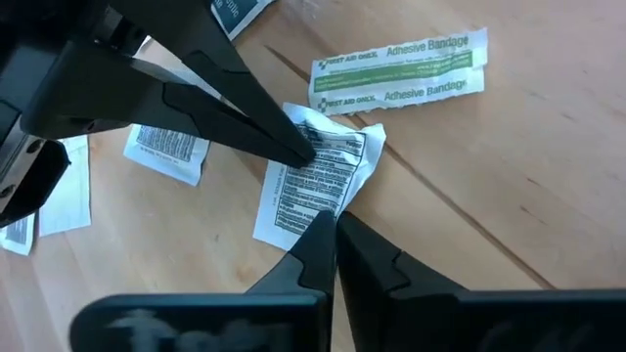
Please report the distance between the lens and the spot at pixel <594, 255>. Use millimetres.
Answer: 79 millimetres.
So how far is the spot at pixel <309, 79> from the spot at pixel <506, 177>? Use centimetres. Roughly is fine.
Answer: 8 centimetres.
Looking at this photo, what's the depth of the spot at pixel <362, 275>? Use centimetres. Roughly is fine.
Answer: 7 centimetres.
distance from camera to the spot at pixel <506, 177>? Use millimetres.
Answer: 90 millimetres.
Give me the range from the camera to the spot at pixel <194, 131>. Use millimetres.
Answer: 103 millimetres.
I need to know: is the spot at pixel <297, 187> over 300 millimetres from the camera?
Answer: No.
